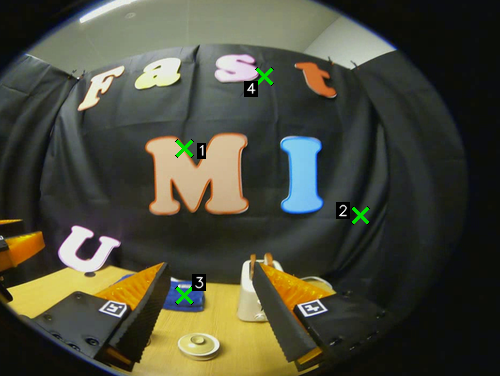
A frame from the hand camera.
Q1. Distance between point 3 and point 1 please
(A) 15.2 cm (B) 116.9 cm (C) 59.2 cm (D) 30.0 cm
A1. (C) 59.2 cm

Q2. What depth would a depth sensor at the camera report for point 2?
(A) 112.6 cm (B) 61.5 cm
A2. (B) 61.5 cm

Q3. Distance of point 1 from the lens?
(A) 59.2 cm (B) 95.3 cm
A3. (A) 59.2 cm

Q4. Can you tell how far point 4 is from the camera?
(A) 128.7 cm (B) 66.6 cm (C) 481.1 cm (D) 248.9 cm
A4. (B) 66.6 cm

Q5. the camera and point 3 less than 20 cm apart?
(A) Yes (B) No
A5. (B) No

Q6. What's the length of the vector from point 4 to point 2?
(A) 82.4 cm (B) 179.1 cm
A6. (A) 82.4 cm

